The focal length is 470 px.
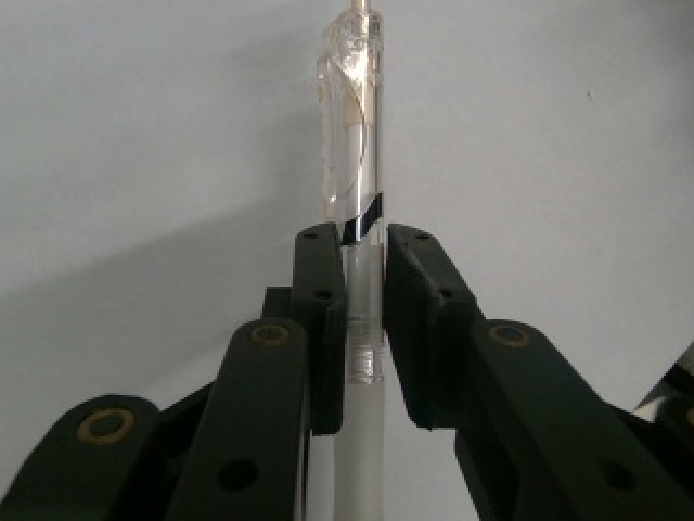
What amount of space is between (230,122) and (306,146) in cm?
2.3

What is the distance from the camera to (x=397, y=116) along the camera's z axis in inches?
6.20

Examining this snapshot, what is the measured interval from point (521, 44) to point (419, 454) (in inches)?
6.29

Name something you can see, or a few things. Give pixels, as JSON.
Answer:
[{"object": "clear plastic pen", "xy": [354, 140]}]

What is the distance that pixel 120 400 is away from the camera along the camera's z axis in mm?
62

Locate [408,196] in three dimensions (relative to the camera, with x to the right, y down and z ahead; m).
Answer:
(0.020, -0.021, 0.156)

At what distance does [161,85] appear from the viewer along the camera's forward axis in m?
0.122

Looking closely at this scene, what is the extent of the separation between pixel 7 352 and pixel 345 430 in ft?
0.253

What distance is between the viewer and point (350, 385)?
9.8cm

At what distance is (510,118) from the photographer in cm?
18.2

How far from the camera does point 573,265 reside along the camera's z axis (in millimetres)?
191

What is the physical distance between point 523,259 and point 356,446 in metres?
0.110

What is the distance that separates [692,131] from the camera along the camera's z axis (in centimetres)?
24.4

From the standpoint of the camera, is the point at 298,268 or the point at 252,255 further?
the point at 252,255

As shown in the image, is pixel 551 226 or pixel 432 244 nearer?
pixel 432 244

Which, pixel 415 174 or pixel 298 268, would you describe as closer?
pixel 298 268

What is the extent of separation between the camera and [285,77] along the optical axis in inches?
5.48

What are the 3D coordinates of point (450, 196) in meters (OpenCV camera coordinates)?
(0.035, -0.022, 0.165)
